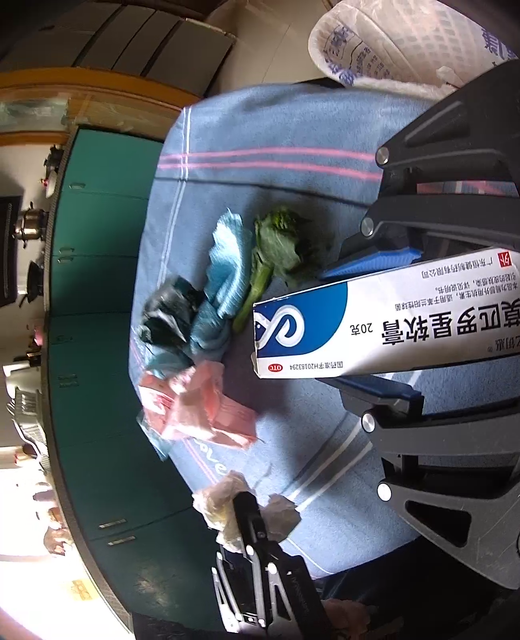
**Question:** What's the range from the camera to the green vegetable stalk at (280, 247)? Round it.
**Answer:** Maybe 14 centimetres.

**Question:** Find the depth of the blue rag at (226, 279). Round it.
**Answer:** Roughly 19 centimetres.

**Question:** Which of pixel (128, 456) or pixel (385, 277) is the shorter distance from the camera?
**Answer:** Pixel (385, 277) is closer.

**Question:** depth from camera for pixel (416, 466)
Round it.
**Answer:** 6 centimetres, roughly.

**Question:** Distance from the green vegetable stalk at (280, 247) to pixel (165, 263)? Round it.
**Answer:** That's roughly 23 centimetres.

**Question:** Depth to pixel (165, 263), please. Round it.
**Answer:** The camera is 32 centimetres from pixel (165, 263).

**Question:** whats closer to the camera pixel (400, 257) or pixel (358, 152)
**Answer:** The nearer one is pixel (400, 257).

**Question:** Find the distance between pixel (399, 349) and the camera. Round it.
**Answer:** It's roughly 8 centimetres from the lens.

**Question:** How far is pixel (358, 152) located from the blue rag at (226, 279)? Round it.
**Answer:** I get 14 centimetres.

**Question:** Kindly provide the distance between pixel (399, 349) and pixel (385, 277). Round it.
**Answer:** 3 centimetres or so.

